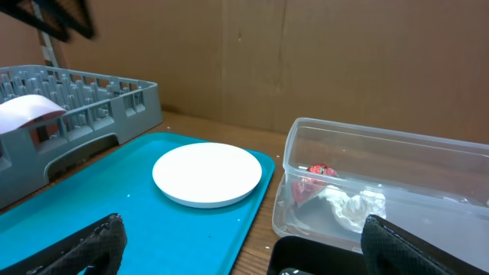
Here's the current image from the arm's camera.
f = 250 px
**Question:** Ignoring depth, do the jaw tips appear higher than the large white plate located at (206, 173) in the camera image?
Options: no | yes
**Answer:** no

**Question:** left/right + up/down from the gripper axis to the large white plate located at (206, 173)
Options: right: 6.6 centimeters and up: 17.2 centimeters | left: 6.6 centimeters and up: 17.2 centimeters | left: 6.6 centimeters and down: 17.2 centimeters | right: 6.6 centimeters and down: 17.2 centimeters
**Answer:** left: 6.6 centimeters and down: 17.2 centimeters

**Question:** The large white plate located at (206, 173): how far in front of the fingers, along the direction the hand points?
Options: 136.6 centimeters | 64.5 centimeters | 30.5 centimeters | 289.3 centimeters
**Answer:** 30.5 centimeters

